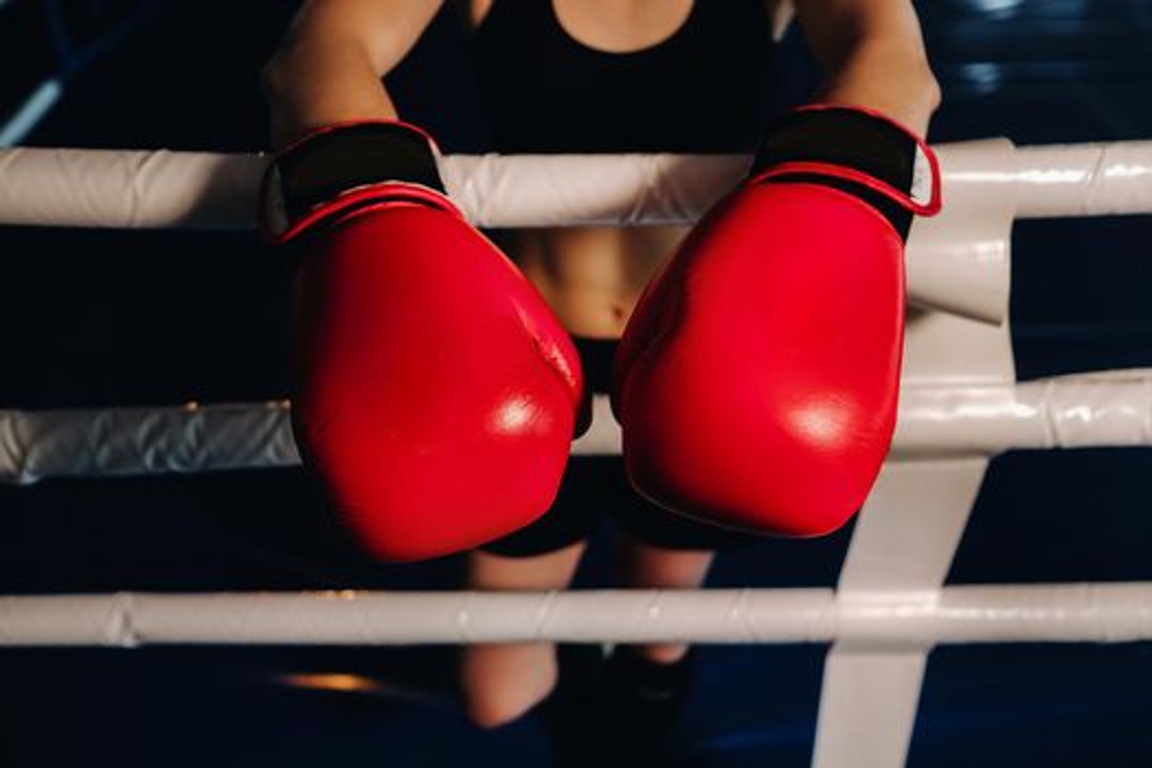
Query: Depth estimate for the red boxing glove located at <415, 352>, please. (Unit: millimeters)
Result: 815
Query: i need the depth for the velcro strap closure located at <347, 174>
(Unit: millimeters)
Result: 852
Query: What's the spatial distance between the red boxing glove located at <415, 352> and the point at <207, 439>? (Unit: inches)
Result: 14
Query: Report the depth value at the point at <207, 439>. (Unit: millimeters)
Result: 1089
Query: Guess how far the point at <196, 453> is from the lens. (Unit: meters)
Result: 1.09
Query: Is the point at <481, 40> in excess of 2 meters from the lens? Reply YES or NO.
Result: NO
